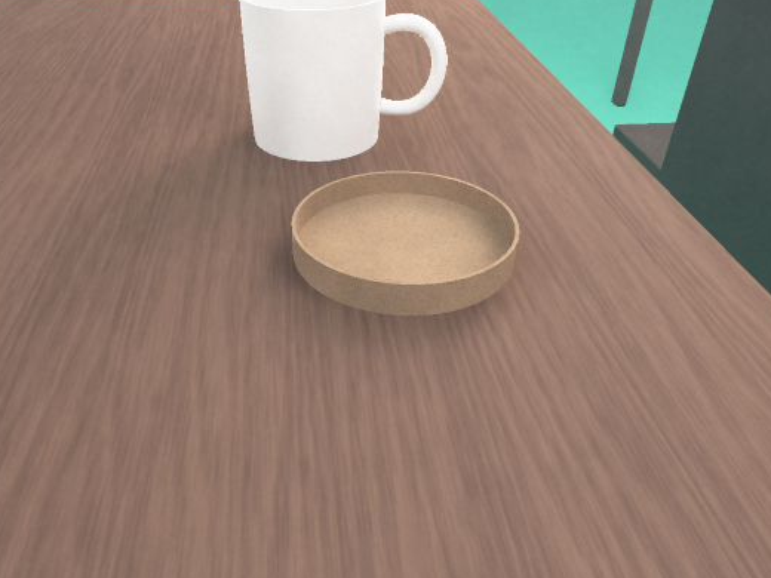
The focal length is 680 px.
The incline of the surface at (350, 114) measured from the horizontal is 88 deg.
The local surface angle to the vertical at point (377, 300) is 0 deg.
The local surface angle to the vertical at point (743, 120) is 0 deg.
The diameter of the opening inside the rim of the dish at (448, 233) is 4 inches.
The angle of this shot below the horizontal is 35 deg.
